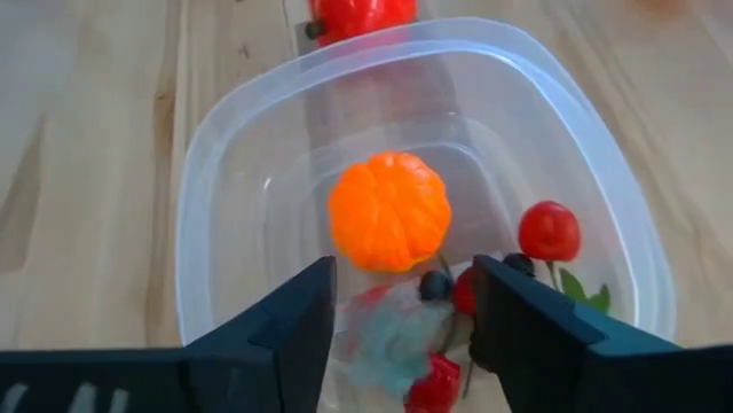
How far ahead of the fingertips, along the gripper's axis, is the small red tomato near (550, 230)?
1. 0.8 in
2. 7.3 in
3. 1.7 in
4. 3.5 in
3. 1.7 in

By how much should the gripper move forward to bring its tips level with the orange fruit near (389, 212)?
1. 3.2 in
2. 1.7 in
2. 1.7 in

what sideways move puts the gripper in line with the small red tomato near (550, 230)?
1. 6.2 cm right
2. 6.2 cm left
1. 6.2 cm right

